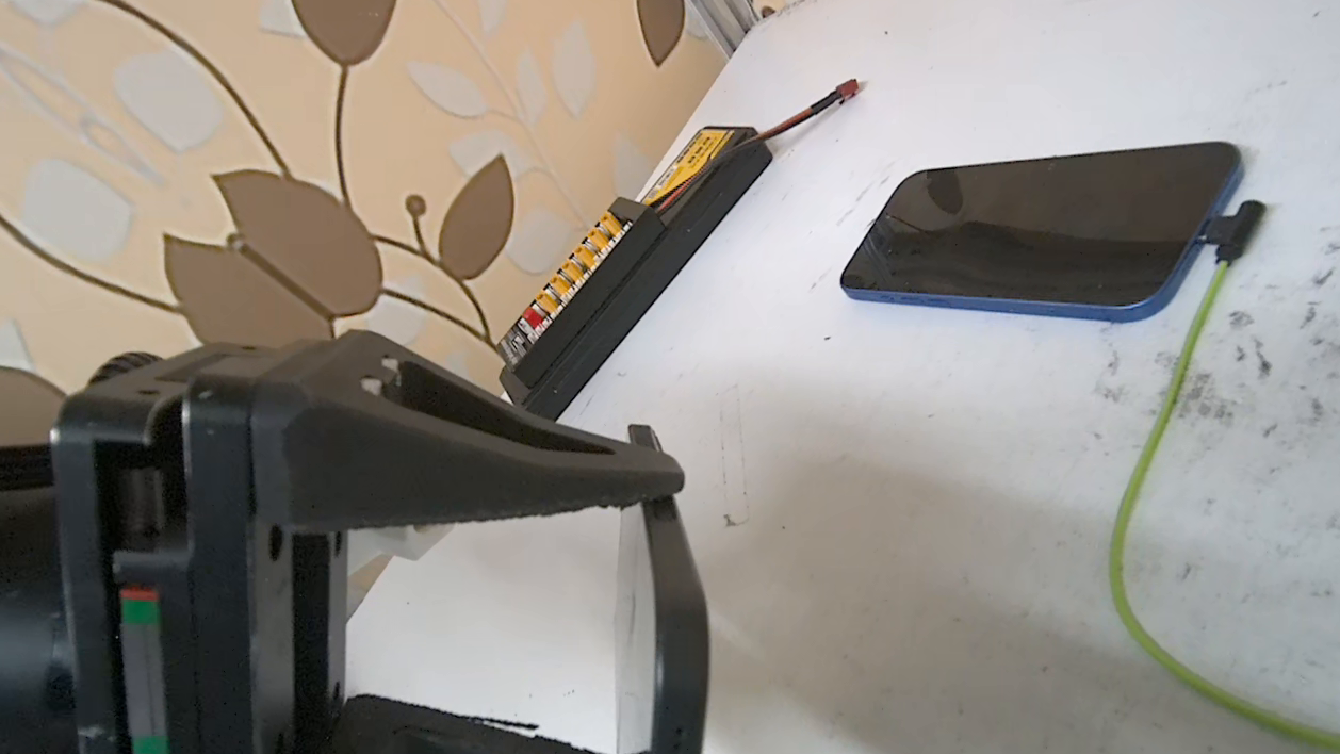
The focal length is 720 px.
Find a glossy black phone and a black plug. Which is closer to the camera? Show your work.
Glossy black phone: at (1067, 233), depth: about 28.0 cm
Black plug: at (1230, 229), depth: about 23.6 cm
Compare the depths: 23.6 < 28.0
Closer to the camera: black plug
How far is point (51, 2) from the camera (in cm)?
47.9
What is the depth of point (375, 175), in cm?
60.9
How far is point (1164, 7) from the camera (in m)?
0.323
